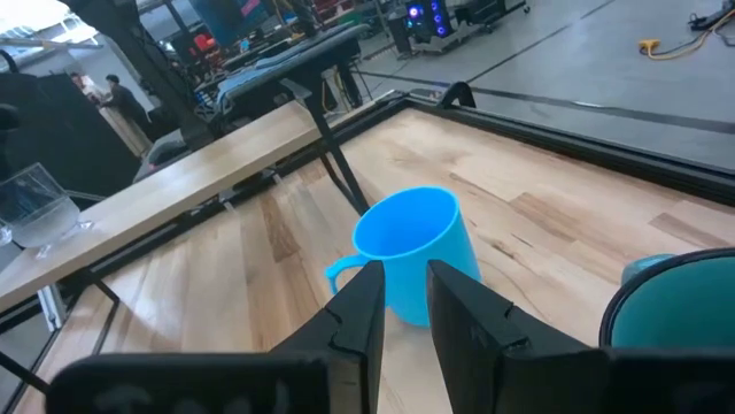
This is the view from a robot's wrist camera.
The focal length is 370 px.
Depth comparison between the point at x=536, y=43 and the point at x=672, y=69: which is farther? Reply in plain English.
The point at x=536, y=43, it's more distant.
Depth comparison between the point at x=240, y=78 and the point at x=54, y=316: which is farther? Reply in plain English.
The point at x=240, y=78, it's more distant.
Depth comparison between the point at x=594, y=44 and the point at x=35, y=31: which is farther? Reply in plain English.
The point at x=35, y=31, it's more distant.
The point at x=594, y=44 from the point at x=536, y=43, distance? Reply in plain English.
About 2.1 ft, straight-line.
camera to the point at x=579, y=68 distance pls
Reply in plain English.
That's 8.5 ft.
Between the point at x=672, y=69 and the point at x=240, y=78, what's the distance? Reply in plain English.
approx 7.8 ft
